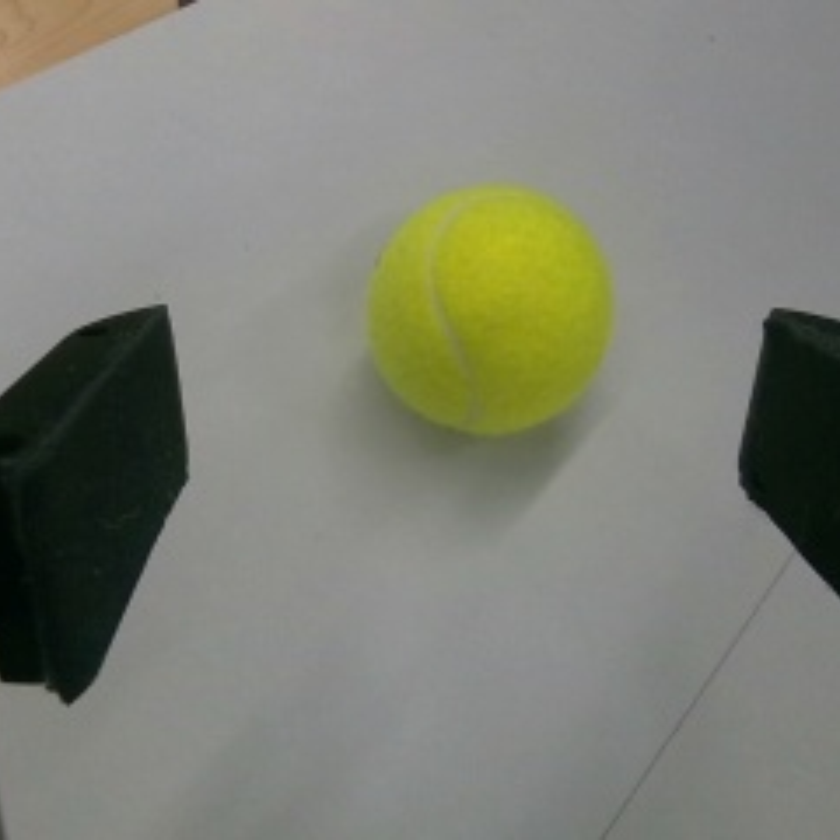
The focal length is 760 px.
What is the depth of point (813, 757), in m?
0.195
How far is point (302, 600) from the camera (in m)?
0.195
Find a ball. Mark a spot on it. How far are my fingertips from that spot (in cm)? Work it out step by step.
Where the fingertips would meet: pixel (449, 387), depth ≈ 10.8 cm
Ball: pixel (488, 313), depth ≈ 17.8 cm
Ahead = object depth − fingertip depth = 17.8 − 10.8 = 7.0 cm
Right of the fingertips ≈ 1.2 cm
Down from the fingertips ≈ -2.0 cm
Distance = √(ahead² + right² + down²) = √(7.0² + 1.2² + (-2.0)²) = 7.4 cm
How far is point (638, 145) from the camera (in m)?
0.302
